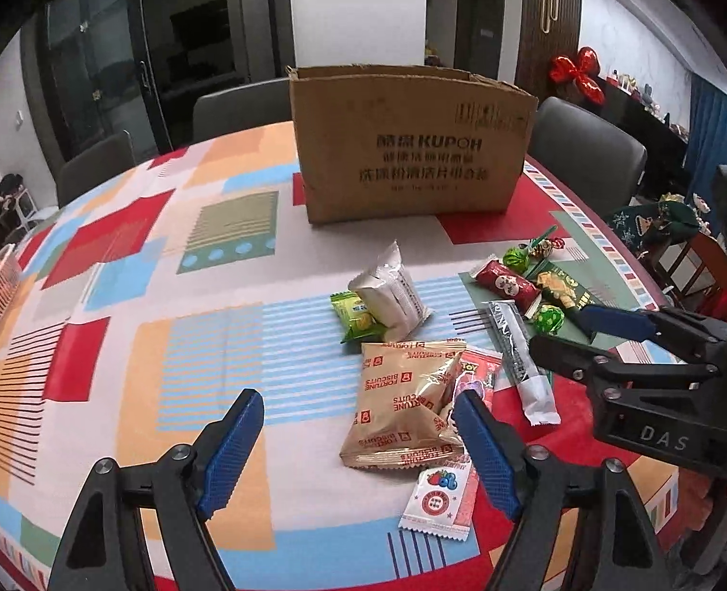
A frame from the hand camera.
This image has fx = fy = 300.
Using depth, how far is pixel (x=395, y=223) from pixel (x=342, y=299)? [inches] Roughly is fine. 5 inches
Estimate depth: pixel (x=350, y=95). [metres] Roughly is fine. I'd say 0.20 metres.
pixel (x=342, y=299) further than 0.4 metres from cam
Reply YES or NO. NO.
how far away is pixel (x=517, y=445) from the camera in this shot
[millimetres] Roughly 73 millimetres from the viewpoint.
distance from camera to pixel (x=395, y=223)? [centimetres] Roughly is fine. 30 centimetres, roughly.
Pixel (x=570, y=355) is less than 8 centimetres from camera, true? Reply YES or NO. NO.
